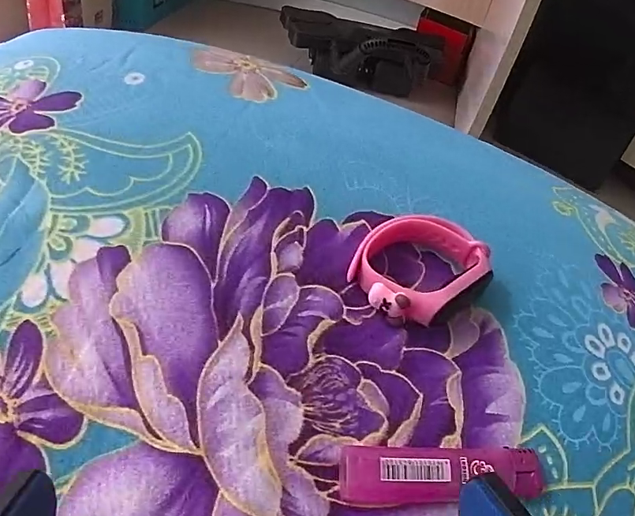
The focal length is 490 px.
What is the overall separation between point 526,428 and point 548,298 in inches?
2.93

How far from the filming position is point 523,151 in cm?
115.7

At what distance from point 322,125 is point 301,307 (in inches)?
5.04

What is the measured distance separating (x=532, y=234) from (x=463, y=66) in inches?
44.80

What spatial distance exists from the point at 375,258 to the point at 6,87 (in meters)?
0.26

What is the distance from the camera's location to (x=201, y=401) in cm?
15.9

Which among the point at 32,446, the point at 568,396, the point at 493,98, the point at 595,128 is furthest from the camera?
the point at 595,128

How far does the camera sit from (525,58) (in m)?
1.03

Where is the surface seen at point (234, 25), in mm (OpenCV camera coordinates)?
(-223, -704, 1321)

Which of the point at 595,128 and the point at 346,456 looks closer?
the point at 346,456

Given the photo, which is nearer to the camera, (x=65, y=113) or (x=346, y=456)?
(x=346, y=456)

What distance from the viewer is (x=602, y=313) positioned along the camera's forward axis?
22.9 cm

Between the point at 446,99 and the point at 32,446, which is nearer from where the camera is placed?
the point at 32,446

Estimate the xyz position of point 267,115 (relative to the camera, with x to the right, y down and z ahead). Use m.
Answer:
(-0.028, -0.084, 0.275)

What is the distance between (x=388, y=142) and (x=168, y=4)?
1343 mm

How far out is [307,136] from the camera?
26.8 cm

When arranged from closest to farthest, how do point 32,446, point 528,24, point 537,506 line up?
point 32,446 < point 537,506 < point 528,24

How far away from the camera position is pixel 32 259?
0.18 meters

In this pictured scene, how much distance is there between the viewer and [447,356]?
0.20m

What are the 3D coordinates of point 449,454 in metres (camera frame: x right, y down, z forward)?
(0.049, 0.068, 0.159)

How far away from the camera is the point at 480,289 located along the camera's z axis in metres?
0.21

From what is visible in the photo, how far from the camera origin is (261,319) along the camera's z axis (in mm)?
188

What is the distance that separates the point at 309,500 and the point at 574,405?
12.9 cm
